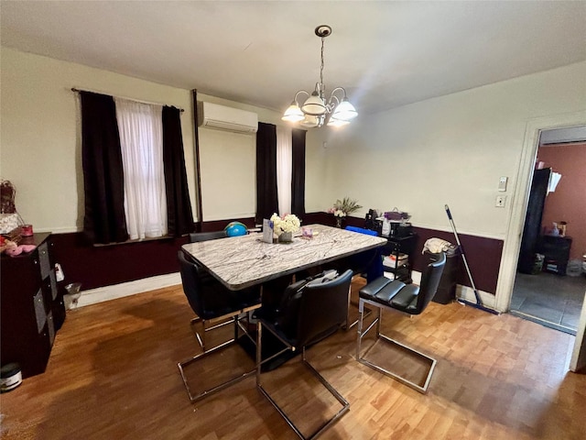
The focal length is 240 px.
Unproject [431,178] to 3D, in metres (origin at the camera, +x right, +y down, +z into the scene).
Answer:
(1.82, -0.55, 3.21)

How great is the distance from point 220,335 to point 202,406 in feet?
2.29

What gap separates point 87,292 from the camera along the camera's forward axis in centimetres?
266

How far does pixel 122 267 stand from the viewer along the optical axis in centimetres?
285

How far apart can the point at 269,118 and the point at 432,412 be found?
3.76m

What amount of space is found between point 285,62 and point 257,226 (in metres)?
2.26

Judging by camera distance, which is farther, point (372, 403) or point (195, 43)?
point (195, 43)

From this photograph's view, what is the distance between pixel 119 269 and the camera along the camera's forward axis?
2.83 m

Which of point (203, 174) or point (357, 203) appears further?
point (357, 203)

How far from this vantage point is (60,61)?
2326 mm

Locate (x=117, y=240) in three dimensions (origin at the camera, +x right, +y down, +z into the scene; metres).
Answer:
(-1.94, 0.23, 2.70)

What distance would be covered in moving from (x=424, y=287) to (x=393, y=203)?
7.39ft

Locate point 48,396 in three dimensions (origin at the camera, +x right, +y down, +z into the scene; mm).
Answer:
(-1563, 1129, 1562)

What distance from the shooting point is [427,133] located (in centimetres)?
321

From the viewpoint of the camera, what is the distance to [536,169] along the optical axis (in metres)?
3.77

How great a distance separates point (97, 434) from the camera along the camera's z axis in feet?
4.43

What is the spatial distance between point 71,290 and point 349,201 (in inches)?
150

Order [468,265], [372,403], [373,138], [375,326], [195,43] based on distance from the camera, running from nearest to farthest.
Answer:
[372,403] < [195,43] < [375,326] < [468,265] < [373,138]

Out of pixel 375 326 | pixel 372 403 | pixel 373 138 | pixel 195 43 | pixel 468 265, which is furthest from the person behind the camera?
pixel 373 138

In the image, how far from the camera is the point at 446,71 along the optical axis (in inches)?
93.3

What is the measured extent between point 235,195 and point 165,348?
2.13m

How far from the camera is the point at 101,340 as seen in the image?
2.11 meters

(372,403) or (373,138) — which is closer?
(372,403)
